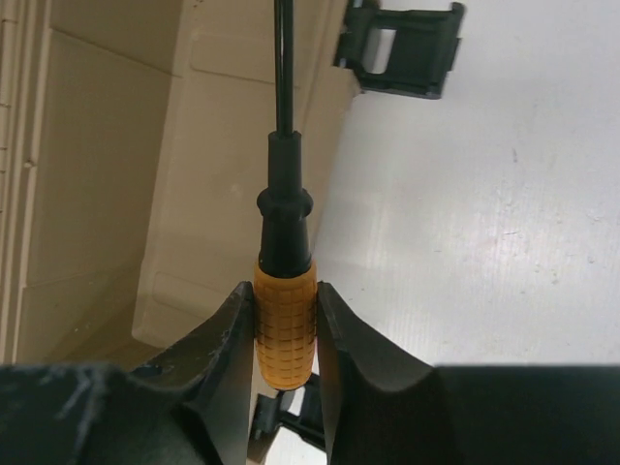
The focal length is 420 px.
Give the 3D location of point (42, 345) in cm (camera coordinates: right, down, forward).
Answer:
(-24.1, 10.1, 35.8)

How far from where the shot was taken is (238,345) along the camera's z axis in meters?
0.093

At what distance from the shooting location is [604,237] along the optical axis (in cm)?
35.9

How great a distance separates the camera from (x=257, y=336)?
140 millimetres

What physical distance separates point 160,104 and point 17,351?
265 mm

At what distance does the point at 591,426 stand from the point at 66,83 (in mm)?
374

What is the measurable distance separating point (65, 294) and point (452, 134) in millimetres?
382

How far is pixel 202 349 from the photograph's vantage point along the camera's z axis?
83 mm

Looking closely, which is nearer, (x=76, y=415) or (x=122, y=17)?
(x=76, y=415)

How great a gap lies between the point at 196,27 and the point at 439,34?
0.285 metres

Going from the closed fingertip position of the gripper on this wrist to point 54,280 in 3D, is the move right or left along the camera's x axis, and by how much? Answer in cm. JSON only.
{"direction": "left", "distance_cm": 21.6}

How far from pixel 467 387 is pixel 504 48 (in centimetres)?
40.1

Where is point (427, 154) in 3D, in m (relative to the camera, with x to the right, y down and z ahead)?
(0.108, -0.072, 0.387)

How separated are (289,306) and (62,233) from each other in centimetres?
30.0

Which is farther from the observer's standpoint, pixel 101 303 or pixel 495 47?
pixel 101 303

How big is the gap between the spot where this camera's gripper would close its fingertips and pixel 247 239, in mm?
296

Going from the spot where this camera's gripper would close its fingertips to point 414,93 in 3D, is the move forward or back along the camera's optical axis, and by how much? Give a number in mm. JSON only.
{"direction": "forward", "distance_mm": 104}

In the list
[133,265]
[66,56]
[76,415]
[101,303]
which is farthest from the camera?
[133,265]

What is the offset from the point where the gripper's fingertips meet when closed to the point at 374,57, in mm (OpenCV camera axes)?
(49, -131, 118)

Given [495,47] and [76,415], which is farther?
[495,47]

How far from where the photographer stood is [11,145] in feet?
0.962

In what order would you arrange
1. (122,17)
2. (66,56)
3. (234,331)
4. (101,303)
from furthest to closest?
(101,303), (122,17), (66,56), (234,331)

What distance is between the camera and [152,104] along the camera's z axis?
410mm

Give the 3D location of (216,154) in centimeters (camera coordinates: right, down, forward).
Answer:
(-10.0, -8.3, 43.6)

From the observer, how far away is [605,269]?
1.187 feet

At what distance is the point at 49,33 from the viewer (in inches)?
11.37

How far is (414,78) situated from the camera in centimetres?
25.2
